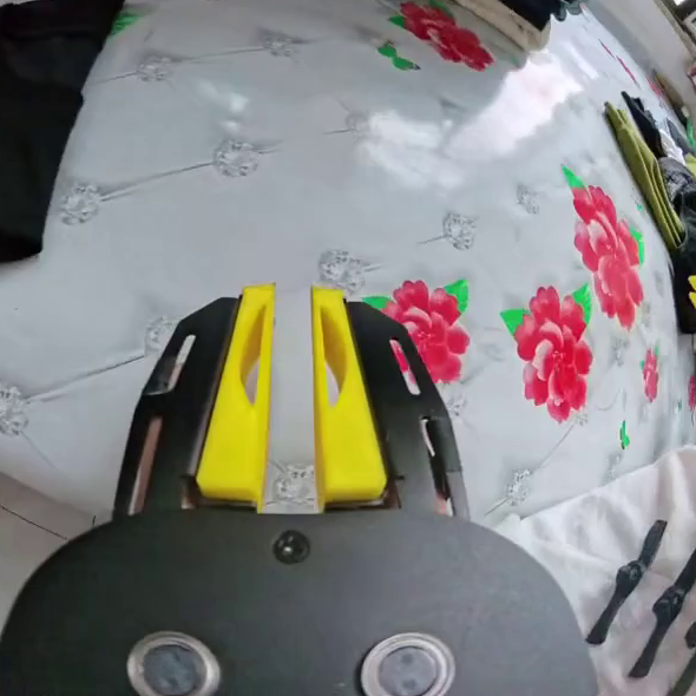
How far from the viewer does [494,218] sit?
325mm

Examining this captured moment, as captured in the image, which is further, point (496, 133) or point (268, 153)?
point (496, 133)

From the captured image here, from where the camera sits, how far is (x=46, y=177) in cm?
15.4

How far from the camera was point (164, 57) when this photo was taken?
0.668 feet

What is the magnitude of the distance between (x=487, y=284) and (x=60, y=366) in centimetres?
36.9

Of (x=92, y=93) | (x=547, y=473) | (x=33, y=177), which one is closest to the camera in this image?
(x=33, y=177)

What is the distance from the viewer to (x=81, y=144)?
18.0 centimetres

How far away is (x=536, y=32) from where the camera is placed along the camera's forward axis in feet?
1.235

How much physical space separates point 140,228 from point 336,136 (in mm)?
192

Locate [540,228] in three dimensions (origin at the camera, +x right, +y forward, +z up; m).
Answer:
(0.239, 0.353, 0.134)

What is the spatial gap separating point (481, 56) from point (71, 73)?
1.825ft

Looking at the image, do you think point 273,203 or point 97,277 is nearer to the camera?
point 97,277

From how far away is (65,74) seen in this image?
0.147 meters

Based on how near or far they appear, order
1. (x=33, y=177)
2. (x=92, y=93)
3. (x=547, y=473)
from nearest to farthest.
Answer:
(x=33, y=177) < (x=92, y=93) < (x=547, y=473)

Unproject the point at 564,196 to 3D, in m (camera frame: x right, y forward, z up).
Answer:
(0.312, 0.383, 0.194)

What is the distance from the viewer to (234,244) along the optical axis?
0.744 ft

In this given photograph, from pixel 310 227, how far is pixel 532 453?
1.022 ft

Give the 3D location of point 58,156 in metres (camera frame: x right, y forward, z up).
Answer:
(-0.219, 0.159, 0.138)

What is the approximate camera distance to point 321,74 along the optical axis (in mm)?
263

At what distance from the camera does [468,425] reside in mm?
290

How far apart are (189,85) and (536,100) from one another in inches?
20.75

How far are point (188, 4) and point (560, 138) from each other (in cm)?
57.1

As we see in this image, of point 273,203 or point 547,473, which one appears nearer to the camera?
point 273,203
